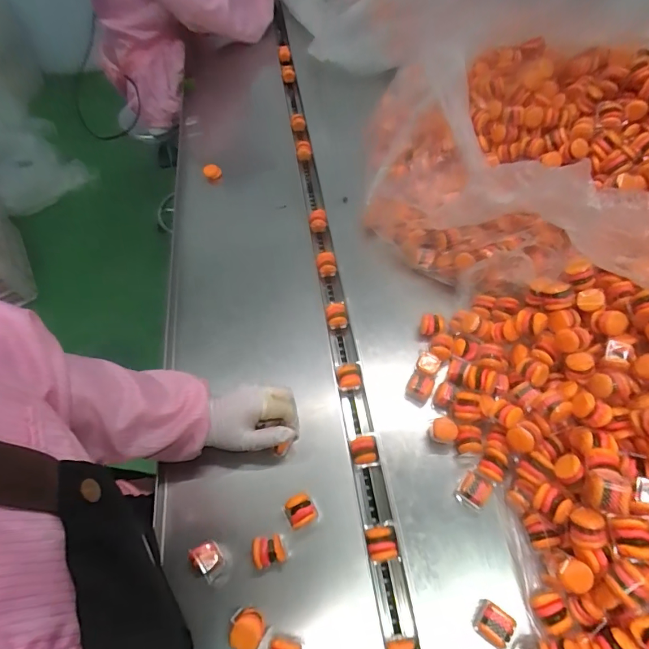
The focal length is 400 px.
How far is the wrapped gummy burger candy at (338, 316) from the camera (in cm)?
60.9
